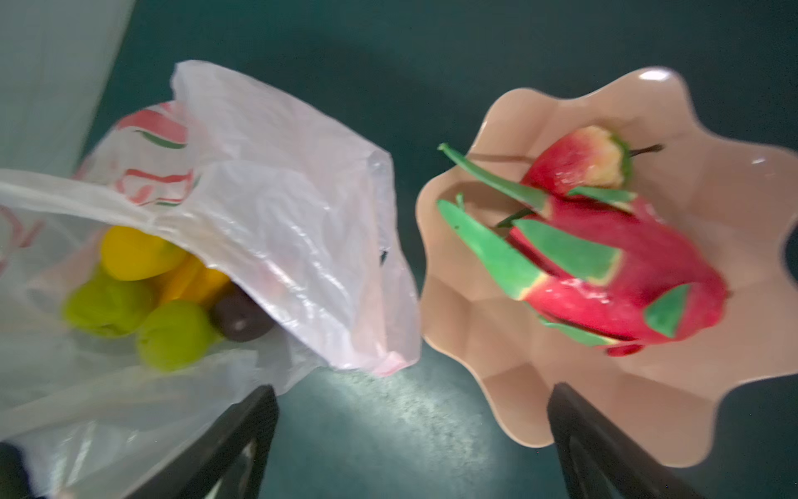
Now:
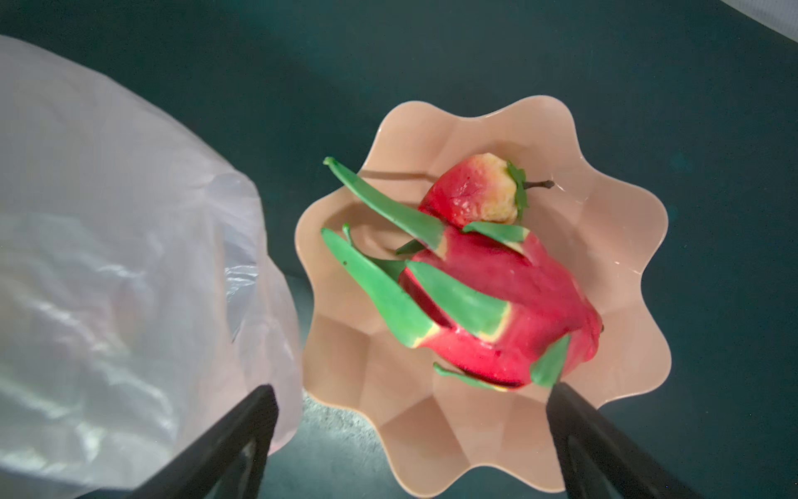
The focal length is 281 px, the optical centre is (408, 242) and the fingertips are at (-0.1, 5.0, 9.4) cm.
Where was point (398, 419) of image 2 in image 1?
[500, 376]
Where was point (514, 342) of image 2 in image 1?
[625, 289]
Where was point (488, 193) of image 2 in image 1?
[592, 159]
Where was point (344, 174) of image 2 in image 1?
[455, 155]
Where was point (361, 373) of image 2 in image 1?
[465, 332]
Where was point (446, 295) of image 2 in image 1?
[554, 245]
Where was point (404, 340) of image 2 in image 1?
[510, 292]
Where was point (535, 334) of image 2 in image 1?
[648, 282]
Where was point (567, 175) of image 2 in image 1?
[677, 143]
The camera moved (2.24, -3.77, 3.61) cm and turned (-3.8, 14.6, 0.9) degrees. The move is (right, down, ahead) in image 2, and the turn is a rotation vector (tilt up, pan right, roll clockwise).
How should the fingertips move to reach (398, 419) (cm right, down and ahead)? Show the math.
Match in image 1: (500, 376)
Lens distortion: small
With the camera's turn undone = (500, 376) rotated by (3.8, -14.6, -0.9) degrees = (426, 347)
Parallax in y = 347 − 419 = -72 px
Pixels from centre = 347 − 242 = 105 px
Depth = (focal length × move down − pixels from centre × move ahead) ÷ parallax = (281 × (-3.77) − 105 × 3.61) ÷ (-72) = (-1059.37 − 379.05) ÷ (-72) = -1438.42 ÷ (-72) = 20.0 cm
Right of the camera ≈ -0.7 cm
Down from the camera ≈ 11.8 cm
From the fingertips = (right, down, depth) − fingertips = (-0.7, 11.8, 20.0) − (-0.1, 5.0, 9.4) = (-0.6, 6.8, 10.6) cm
Between the fingers? no
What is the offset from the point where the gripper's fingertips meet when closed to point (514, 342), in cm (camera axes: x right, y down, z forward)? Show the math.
Match in image 1: (625, 289)
Lens distortion: small
With the camera's turn undone = (625, 289) rotated by (3.8, -14.6, -0.9) degrees = (527, 262)
Parallax in y = 262 − 342 = -80 px
Pixels from centre = 262 − 242 = 20 px
Depth = (focal length × move down − pixels from centre × move ahead) ÷ parallax = (281 × (-3.77) − 20 × 3.61) ÷ (-80) = (-1059.37 − 72.2) ÷ (-80) = -1131.57 ÷ (-80) = 14.1 cm
Right of the camera ≈ 5.3 cm
Down from the camera ≈ 4.7 cm
From the fingertips = (right, down, depth) − fingertips = (5.3, 4.7, 14.1) − (-0.1, 5.0, 9.4) = (5.4, -0.3, 4.7) cm
Between the fingers? no
